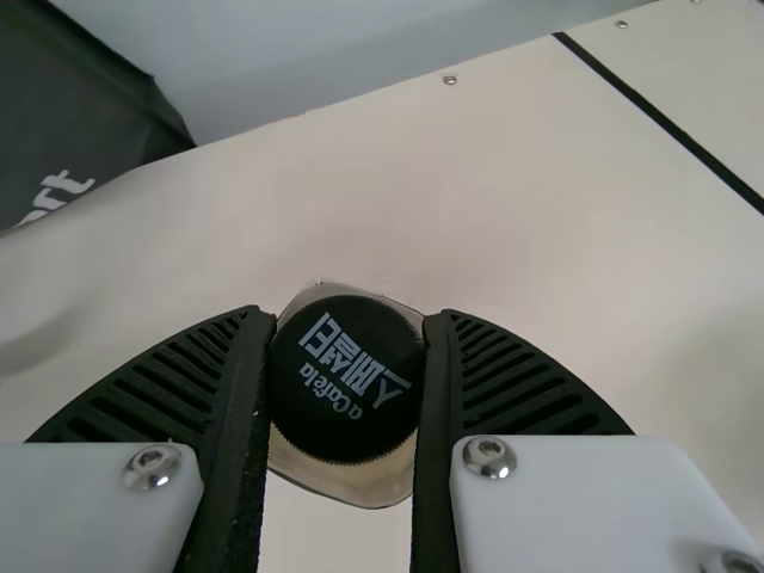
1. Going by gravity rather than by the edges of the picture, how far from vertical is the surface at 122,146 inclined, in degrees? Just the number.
10
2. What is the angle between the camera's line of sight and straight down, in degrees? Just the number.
29
